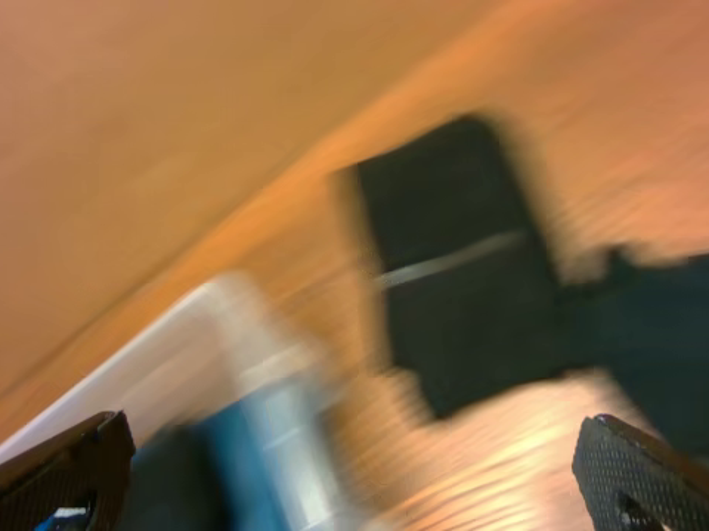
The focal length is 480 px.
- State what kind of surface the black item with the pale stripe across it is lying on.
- a brown wood-like surface
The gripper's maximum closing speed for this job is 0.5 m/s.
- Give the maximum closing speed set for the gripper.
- 0.5 m/s
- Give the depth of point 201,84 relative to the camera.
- 46.0 centimetres from the camera.
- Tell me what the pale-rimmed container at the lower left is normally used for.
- holding or storing things
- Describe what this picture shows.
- A blurry close-up shows a black item with a pale stripe on a brown wood-like surface, with another dark item to its right, a pale-rimmed container holding dark and blue things at lower left, and gripper fingers at the bottom corners.
